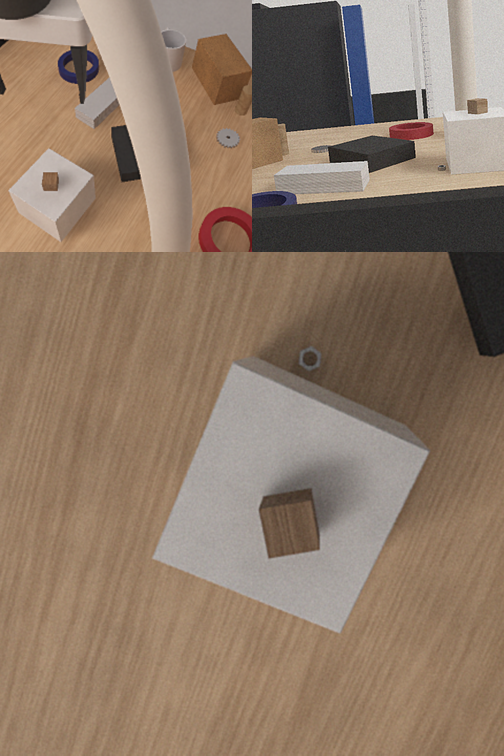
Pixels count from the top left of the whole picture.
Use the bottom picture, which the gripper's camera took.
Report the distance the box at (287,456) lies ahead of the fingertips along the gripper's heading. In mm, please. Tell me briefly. About 202 millimeters along the axis.
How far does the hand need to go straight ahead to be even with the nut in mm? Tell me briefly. Around 287 millimeters forward.
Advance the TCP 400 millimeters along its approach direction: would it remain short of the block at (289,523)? no
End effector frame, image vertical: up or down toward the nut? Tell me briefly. Up, in the image.
